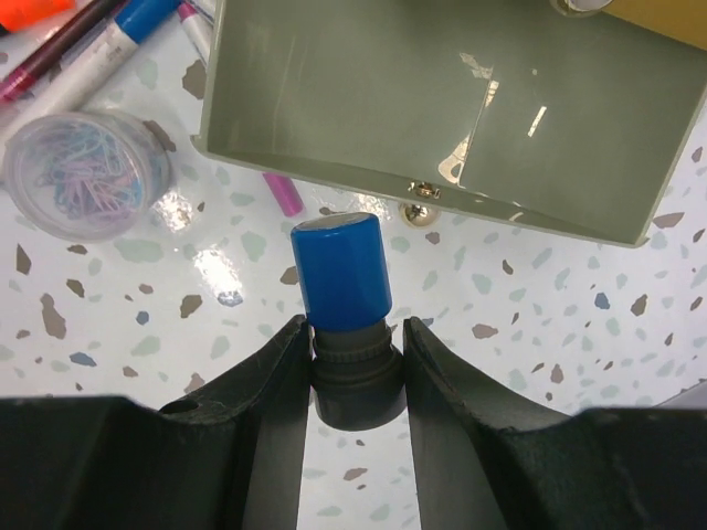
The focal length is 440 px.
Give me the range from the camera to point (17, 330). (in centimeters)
27
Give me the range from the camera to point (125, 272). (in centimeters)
27
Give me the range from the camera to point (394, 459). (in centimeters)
37
